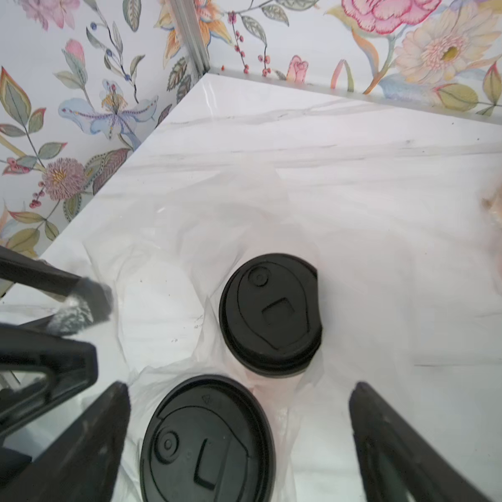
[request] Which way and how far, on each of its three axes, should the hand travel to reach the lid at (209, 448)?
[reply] Move 0.018 m to the left, 0.094 m down and 0.037 m forward.
